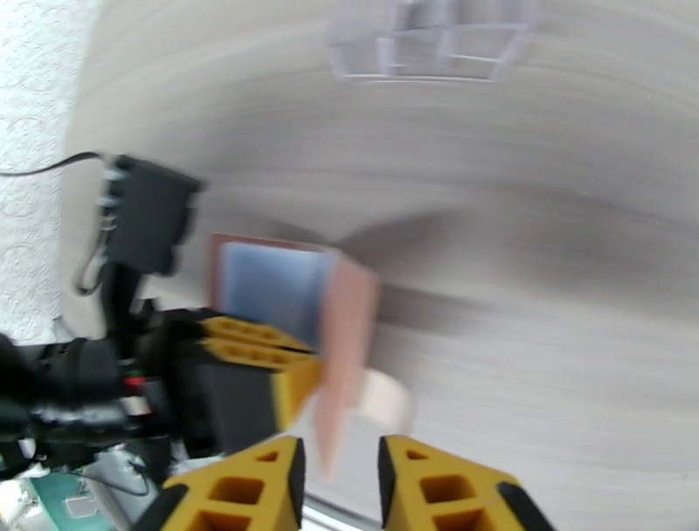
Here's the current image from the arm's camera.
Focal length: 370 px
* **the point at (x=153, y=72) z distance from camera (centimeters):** 30
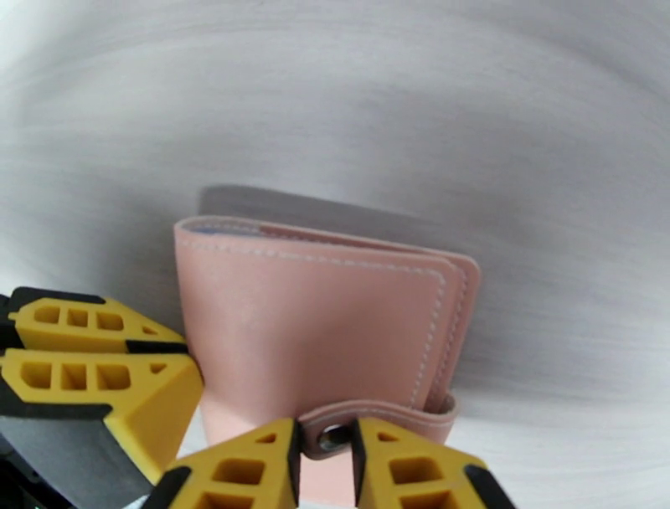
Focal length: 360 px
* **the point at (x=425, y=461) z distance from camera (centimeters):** 7
